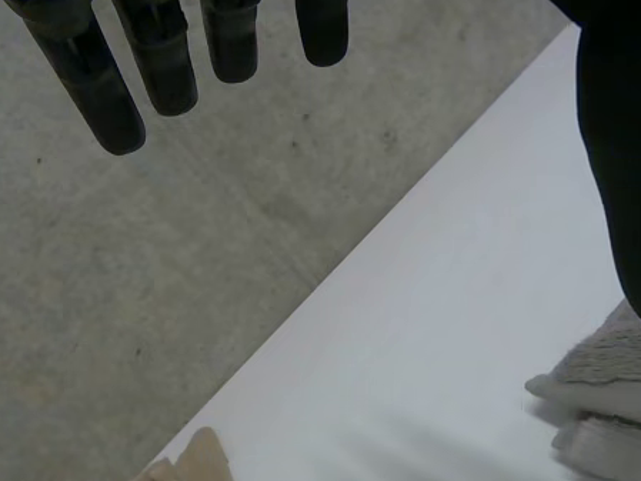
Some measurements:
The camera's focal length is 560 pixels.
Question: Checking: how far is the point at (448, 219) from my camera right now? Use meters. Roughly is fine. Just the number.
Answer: 0.59

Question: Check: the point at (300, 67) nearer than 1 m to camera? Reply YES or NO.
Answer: YES

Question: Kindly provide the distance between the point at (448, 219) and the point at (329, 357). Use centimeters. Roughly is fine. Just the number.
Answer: 20

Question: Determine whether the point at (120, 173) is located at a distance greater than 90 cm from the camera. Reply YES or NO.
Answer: NO

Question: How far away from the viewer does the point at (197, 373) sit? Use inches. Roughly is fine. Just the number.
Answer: 26

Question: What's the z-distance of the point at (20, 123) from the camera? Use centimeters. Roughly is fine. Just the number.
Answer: 60

